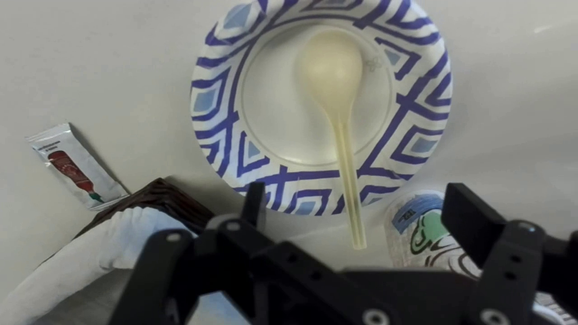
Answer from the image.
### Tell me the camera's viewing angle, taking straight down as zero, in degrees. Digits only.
34

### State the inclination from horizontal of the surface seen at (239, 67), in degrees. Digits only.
65

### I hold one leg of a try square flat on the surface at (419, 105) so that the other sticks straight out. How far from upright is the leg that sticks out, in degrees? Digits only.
65

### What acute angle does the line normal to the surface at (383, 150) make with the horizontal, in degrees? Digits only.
25

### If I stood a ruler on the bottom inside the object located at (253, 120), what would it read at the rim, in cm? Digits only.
3.3

